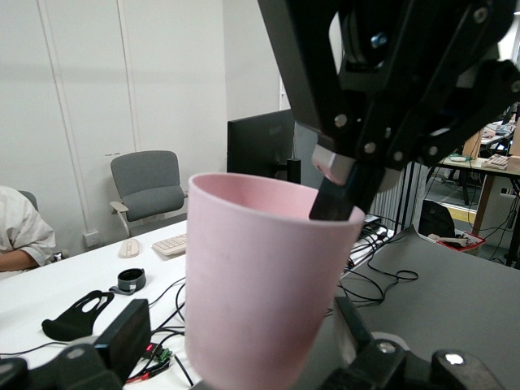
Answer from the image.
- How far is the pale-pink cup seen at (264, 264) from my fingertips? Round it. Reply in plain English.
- The pale-pink cup seen at (264, 264) sits 2 in from the gripper's fingertips.
